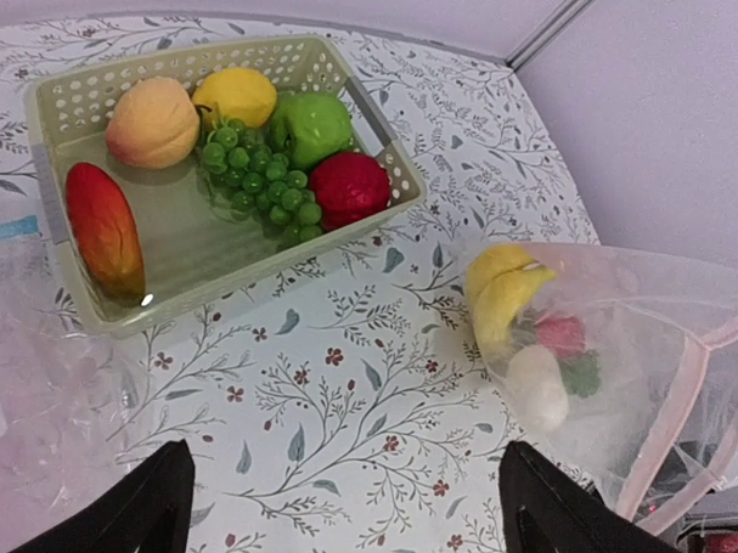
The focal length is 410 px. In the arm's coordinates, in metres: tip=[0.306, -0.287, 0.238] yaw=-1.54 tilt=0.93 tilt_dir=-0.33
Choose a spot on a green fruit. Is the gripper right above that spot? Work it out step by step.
Green fruit: at (309, 214)
Going straight down, the gripper lands at: (217, 434)
Error right in the image ≈ 0.049 m
Error up in the image ≈ 0.172 m
Image right, in the arm's axes = (cos(yaw), sin(yaw)) = (cos(-1.54), sin(-1.54)) = (0.031, -1.000)
Image up, in the arm's axes = (-sin(yaw), cos(yaw)) = (1.000, 0.031)
Move = error right × image right + error up × image up = 0.049 × (0.031, -1.000) + 0.172 × (1.000, 0.031) = (0.174, -0.044) m
Goal = tip + move = (0.306, -0.287) + (0.174, -0.044) = (0.480, -0.331) m
Distance to move = √(0.174² + (-0.044)²) = 0.179 m
Lined up (within 0.02 m)? 0.179 ≥ 0.02, so no
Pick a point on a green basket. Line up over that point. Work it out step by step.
Green basket: at (201, 255)
Going straight down, the gripper lands at: (217, 434)
Error right in the image ≈ -0.026 m
Error up in the image ≈ 0.145 m
Image right, in the arm's axes = (cos(yaw), sin(yaw)) = (cos(-1.54), sin(-1.54)) = (0.031, -1.000)
Image up, in the arm's axes = (-sin(yaw), cos(yaw)) = (1.000, 0.031)
Move = error right × image right + error up × image up = -0.026 × (0.031, -1.000) + 0.145 × (1.000, 0.031) = (0.144, 0.030) m
Goal = tip + move = (0.306, -0.287) + (0.144, 0.030) = (0.450, -0.257) m
Distance to move = √(0.144² + 0.030²) = 0.147 m
Lined up already (within 0.02 m)? 0.147 ≥ 0.02, so no
